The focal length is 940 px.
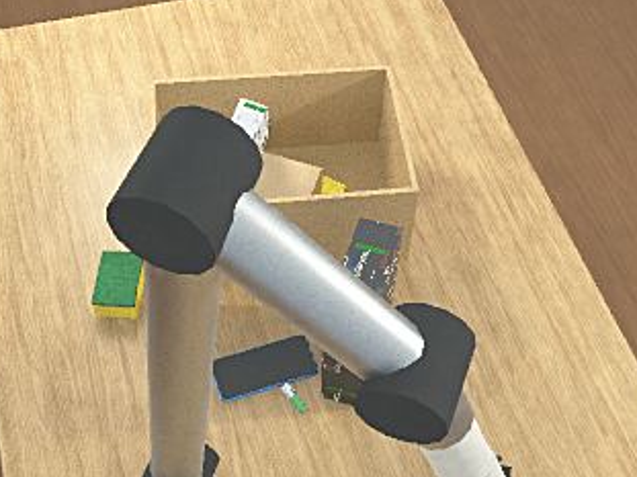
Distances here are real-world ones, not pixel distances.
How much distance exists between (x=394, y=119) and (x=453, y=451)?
783 millimetres

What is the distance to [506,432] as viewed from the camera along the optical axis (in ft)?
4.373

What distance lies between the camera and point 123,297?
1.418m

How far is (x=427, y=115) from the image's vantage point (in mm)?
1703

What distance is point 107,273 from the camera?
144.4cm

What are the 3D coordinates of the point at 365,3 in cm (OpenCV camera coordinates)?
(9.3, -45.6, 187.8)

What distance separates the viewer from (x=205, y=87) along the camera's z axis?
151.4 cm

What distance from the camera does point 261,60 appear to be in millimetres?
1777

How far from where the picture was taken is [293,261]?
0.679m

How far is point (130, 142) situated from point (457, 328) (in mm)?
1022

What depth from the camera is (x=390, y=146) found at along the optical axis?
5.083ft

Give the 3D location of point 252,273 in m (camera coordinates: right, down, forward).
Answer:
(-0.046, 0.025, 0.674)

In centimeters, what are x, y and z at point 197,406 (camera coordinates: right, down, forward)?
(-11.9, 16.5, 92.2)

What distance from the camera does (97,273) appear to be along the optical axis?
1489 mm

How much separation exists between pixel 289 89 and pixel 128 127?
12.47 inches
